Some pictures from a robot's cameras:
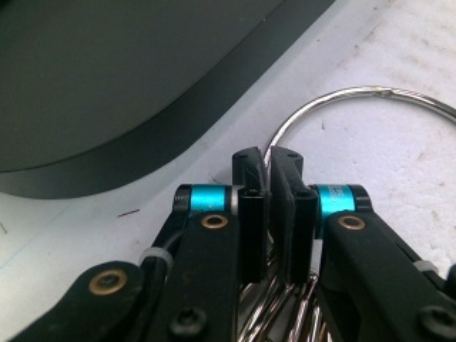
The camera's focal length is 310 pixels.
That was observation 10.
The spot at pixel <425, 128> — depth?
11.6 centimetres or so.
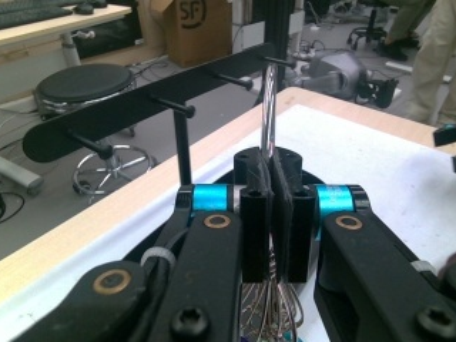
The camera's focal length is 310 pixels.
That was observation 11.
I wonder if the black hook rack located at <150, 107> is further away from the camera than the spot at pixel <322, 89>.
No.
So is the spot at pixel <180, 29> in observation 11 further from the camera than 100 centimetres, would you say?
Yes.
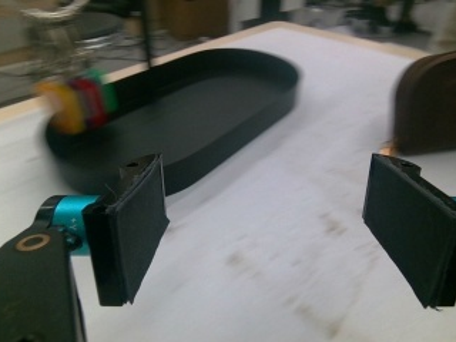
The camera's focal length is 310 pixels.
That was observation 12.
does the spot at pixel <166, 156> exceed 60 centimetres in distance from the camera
No.
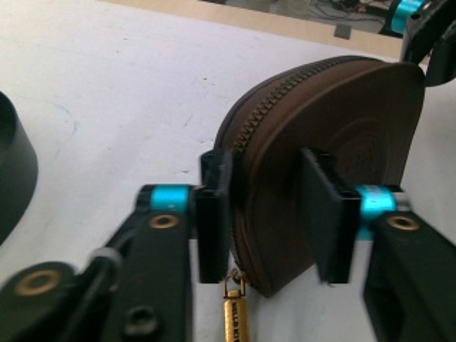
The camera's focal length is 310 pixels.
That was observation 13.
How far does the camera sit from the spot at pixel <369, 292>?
I'd estimate 7.5 centimetres.
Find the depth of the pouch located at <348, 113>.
The pouch located at <348, 113> sits about 9.8 centimetres away.
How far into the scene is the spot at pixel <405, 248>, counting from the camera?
It's roughly 6.1 centimetres from the lens.
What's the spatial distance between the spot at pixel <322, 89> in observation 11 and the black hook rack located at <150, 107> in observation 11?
roughly 185.3 centimetres
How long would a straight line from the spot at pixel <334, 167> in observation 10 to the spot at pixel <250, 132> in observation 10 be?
3.5 centimetres
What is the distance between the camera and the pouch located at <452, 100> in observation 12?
It's about 26.1 centimetres away.
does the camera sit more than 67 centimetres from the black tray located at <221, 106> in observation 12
No.
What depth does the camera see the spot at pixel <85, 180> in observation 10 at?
Depth: 10.7 centimetres.
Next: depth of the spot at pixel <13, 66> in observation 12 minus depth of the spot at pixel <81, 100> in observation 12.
The spot at pixel <13, 66> in observation 12 is farther by 179.1 centimetres.
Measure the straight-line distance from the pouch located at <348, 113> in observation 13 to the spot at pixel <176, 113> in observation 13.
They're about 15.1 centimetres apart.
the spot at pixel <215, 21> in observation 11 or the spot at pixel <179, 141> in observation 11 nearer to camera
The spot at pixel <179, 141> in observation 11 is the nearer one.
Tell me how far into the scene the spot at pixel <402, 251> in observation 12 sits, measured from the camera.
8.6 centimetres from the camera.
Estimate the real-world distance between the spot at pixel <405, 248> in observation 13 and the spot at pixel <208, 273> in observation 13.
My estimate is 4.7 centimetres.
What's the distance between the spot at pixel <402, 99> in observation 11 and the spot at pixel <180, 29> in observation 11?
I'd say 168.4 centimetres.
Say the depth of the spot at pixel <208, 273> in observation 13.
Approximately 8.2 centimetres.
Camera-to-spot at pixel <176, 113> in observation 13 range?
It's about 22.6 centimetres away.
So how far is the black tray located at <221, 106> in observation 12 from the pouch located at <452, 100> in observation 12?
Straight line: 22.5 centimetres.
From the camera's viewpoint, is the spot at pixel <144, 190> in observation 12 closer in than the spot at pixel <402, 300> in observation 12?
Yes.
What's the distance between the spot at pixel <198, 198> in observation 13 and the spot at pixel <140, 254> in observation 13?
Estimated: 2.1 centimetres.
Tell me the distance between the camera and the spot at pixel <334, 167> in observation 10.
Close to 11.4 centimetres.
